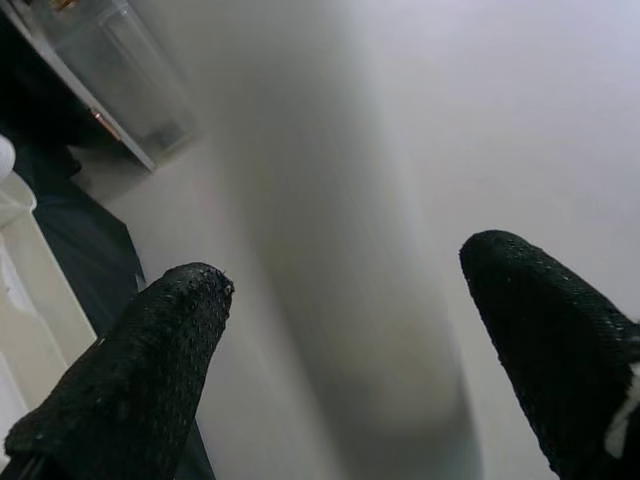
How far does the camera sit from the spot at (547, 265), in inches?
Around 3 inches.

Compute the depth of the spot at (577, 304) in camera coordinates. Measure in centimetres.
Around 7 centimetres.

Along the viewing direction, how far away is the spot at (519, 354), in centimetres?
Around 8 centimetres.

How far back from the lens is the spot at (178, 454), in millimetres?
Around 73 millimetres.

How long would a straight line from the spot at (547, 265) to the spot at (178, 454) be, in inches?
Around 3 inches.

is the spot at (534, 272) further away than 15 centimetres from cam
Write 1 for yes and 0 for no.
0

